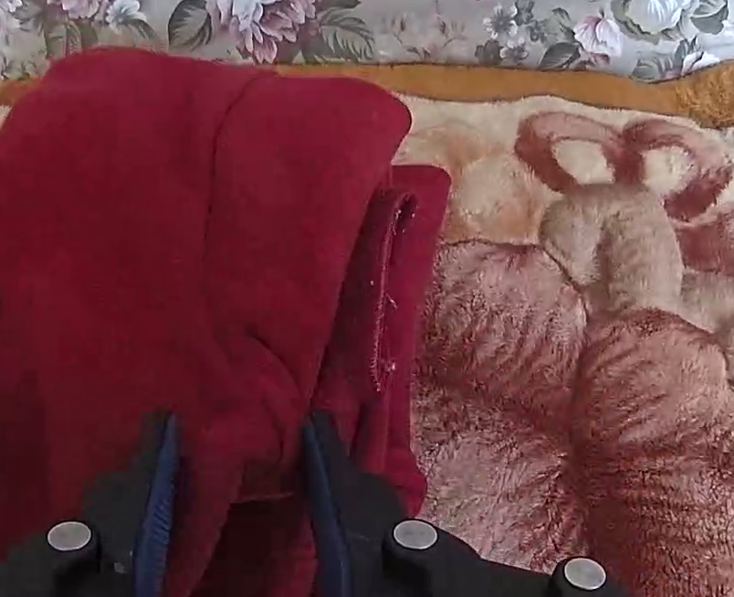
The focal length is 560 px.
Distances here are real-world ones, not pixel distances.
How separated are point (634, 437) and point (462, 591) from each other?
5.39 inches

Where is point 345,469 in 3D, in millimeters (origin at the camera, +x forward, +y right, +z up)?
(101, -3, -31)

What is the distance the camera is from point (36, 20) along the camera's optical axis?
0.356 meters

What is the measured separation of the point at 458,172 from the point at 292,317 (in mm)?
164

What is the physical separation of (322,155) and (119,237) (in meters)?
0.068

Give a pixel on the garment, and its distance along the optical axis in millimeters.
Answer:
[137,241], 157 millimeters

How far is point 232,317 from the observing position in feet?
0.453

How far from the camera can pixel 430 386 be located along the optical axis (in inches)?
7.81

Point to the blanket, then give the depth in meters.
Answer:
(685, 369), 0.194 meters

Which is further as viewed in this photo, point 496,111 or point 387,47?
point 387,47

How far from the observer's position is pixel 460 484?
174 mm

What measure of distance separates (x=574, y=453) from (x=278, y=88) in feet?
0.565

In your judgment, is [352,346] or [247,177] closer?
[352,346]

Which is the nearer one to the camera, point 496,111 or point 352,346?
point 352,346

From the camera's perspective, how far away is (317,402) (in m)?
0.132

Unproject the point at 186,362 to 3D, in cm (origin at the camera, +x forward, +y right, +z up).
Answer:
(13.0, -4.3, -1.6)

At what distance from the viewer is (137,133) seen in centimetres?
18.9

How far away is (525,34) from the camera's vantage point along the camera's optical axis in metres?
0.352

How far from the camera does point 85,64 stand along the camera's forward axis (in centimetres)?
23.2
